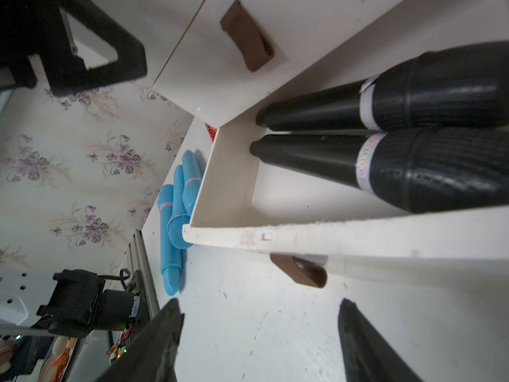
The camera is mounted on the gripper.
the black plastic microphone at (450, 168) separation from fingertips: 10.2 cm
L/R of the drawer at (307, 15) w.r.t. gripper: Right
approach-axis distance from the fingertips to the drawer at (307, 15): 9.3 cm
